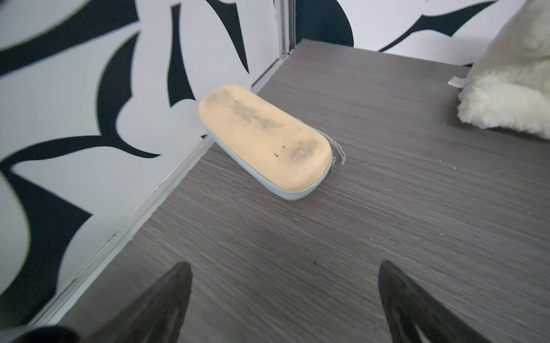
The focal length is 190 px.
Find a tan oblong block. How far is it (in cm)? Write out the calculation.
Position in the image: (264, 145)
Edges: (243, 168), (287, 113)
Size in pixels = √((287 − 243)² + (168 − 113)²) = 70 px
True size ≈ 7.6 cm
Depth = focal length × true size / size in pixels = 190 × 7.6 / 70 = 20.6 cm
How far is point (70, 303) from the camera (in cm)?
17.0
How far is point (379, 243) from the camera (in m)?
0.18
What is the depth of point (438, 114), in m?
0.27
